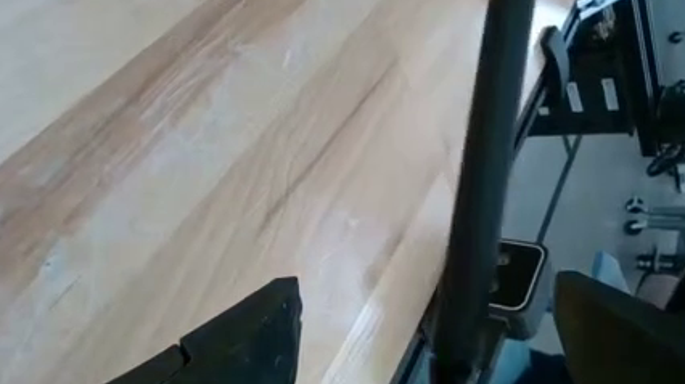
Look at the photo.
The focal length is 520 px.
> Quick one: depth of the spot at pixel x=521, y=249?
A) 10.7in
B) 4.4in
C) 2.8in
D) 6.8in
A) 10.7in
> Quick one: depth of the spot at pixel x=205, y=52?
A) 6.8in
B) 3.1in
A) 6.8in
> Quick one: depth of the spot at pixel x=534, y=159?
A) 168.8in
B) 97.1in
B) 97.1in
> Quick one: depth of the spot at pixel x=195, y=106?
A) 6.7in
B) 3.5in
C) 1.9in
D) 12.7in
A) 6.7in
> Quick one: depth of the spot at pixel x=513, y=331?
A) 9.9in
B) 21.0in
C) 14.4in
A) 9.9in
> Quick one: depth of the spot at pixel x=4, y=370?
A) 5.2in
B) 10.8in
A) 5.2in
